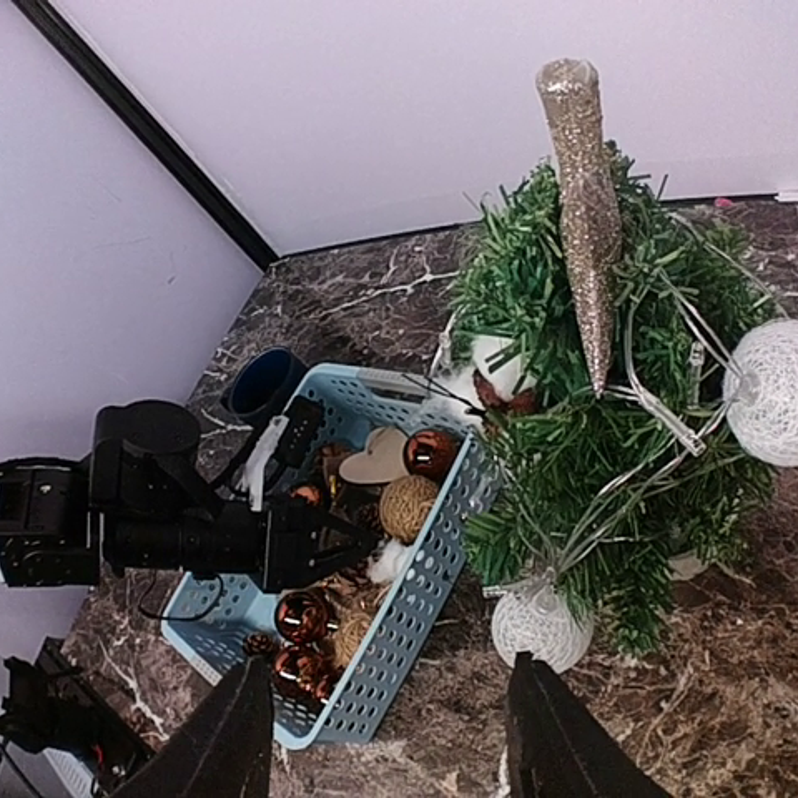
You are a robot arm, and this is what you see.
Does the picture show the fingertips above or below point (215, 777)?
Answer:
Above.
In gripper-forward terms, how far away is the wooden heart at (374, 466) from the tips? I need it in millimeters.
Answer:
382 millimeters.
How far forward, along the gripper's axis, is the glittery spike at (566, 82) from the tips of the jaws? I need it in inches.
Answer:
3.6 inches.
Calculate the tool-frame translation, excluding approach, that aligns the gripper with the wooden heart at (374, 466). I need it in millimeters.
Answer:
Left 13 millimeters and down 192 millimeters.
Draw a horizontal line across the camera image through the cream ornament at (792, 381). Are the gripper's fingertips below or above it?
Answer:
Below.
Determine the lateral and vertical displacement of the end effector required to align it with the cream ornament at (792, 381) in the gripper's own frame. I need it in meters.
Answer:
Right 0.132 meters and up 0.026 meters.
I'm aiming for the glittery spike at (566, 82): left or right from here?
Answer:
Right.
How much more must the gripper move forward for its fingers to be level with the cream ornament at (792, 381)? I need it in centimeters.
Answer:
8.1 centimeters.
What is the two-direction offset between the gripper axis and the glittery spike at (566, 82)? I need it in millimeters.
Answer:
Right 46 millimeters and up 107 millimeters.
